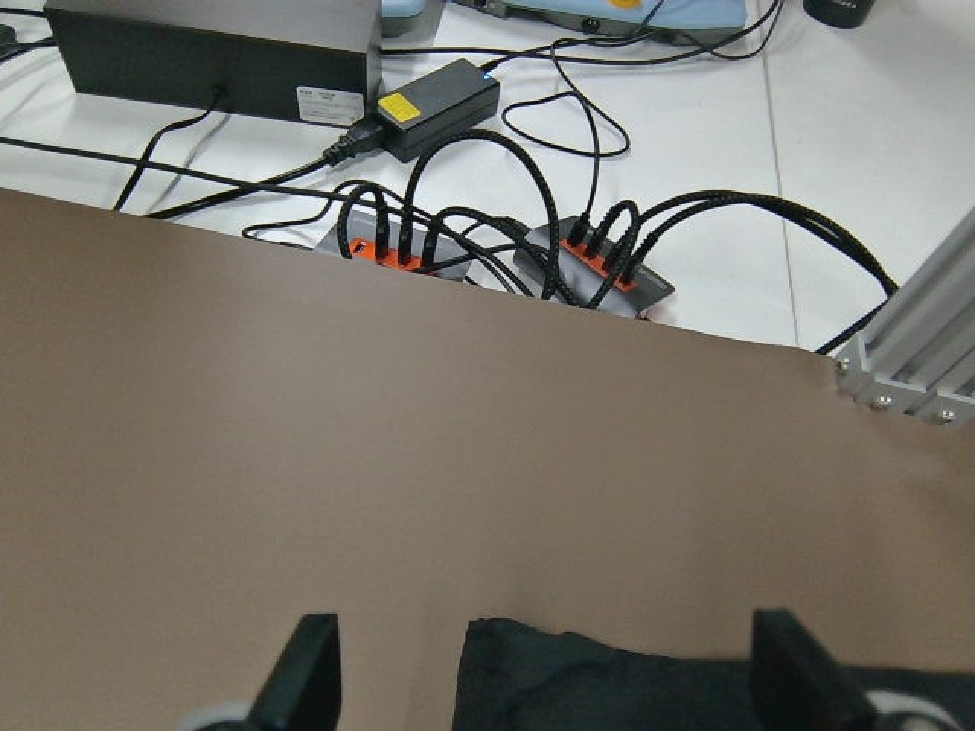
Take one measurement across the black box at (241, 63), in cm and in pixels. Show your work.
Physical size ≈ 22.0 cm
Edge pixels: (66, 63), (378, 63)
Size in the image = 378 − 66 = 312 px
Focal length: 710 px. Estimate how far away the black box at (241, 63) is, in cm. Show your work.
Distance = focal length × physical size ÷ size in the image = 710 × 22.0 ÷ 312 = 50.1 cm
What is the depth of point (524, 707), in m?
0.26
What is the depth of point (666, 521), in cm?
31.8
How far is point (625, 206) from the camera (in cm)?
42.7
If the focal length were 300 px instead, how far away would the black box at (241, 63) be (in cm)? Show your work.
Distance = focal length × physical size ÷ size in the image = 300 × 22.0 ÷ 312 = 21.2 cm
